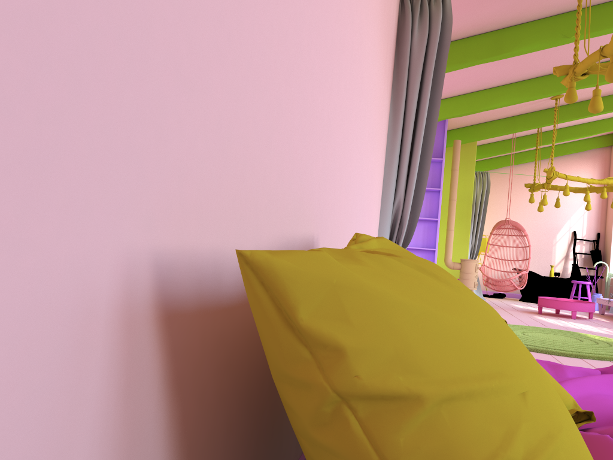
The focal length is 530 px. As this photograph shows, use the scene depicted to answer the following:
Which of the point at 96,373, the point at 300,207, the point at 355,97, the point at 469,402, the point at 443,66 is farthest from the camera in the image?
the point at 443,66

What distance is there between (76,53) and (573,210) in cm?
1404

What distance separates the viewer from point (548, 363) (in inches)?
79.7

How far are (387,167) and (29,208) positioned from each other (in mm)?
3497

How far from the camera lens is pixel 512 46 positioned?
5386 millimetres

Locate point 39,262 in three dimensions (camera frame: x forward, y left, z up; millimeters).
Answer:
(469, 236, -23)

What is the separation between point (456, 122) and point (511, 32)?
3.61 m

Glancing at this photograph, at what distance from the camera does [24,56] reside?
0.43 metres

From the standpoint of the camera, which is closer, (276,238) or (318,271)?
(318,271)

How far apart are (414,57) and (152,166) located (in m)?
3.58

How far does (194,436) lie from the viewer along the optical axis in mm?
840

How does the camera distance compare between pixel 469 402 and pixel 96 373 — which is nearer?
pixel 96 373

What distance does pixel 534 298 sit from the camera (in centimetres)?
1178

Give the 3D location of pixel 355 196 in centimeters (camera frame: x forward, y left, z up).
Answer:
(246, -23, 19)

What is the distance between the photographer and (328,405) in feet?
2.12

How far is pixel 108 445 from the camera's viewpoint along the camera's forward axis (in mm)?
600

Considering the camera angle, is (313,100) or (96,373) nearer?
(96,373)

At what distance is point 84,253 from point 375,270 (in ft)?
1.25

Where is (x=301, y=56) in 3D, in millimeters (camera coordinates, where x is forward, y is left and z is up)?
(1297, 12, 440)

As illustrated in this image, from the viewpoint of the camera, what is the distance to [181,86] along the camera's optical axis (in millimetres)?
703

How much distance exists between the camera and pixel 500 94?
7.33m

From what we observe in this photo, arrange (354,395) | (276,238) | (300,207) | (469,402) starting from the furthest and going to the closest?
(300,207)
(276,238)
(469,402)
(354,395)

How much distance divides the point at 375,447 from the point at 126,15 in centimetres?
57
